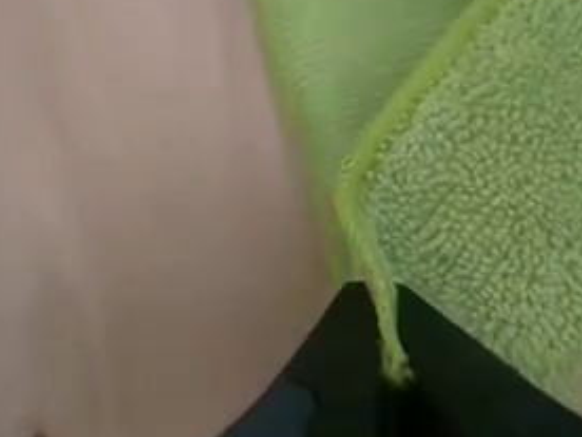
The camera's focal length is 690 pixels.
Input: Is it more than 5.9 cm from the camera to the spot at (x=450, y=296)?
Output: Yep.
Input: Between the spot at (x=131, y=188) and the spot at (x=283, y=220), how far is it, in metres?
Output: 0.031
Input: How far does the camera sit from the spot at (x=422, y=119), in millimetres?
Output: 136
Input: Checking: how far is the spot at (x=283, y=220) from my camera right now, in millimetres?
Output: 140
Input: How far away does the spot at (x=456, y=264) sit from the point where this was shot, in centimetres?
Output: 13.5
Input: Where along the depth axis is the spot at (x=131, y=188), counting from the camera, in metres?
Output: 0.141
